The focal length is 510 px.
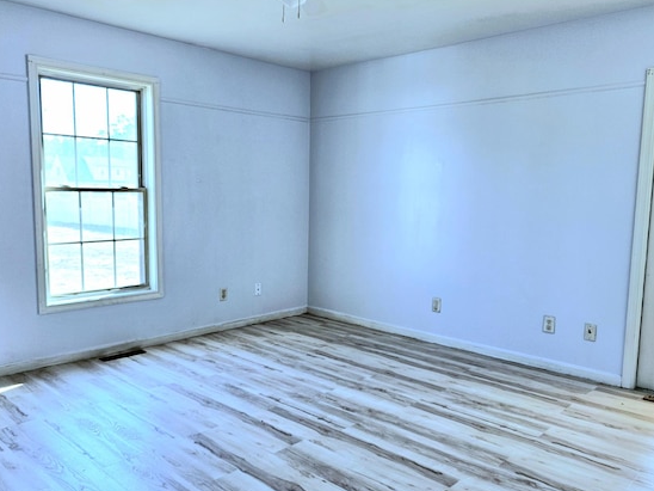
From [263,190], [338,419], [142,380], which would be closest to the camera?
[338,419]

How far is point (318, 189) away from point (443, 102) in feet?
5.53

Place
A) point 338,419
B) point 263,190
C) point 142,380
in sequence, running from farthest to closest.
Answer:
1. point 263,190
2. point 142,380
3. point 338,419

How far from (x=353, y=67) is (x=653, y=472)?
4.11 metres

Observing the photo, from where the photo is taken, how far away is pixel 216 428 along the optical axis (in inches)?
115

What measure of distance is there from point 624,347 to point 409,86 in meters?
2.76

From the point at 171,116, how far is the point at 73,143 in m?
0.85

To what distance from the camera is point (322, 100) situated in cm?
547

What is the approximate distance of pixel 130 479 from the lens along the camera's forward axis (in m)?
2.37

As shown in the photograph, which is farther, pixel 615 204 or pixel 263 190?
pixel 263 190

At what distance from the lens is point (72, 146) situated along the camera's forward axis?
13.0 ft

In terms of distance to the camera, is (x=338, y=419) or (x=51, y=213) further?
(x=51, y=213)

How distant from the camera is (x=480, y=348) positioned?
4382mm

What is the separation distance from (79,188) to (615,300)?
13.4ft

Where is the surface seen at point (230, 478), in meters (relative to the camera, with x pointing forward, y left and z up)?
(2.39, 0.45, -1.09)

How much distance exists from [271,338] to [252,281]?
2.39 feet

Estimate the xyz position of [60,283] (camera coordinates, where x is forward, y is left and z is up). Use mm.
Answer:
(3976, 2080, -298)

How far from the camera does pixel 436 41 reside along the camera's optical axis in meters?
4.30

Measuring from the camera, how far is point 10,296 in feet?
11.9

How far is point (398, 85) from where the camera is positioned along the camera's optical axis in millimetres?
4801

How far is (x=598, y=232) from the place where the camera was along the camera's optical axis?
3731mm

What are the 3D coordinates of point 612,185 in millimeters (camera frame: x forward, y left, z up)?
(3652, -2008, 419)
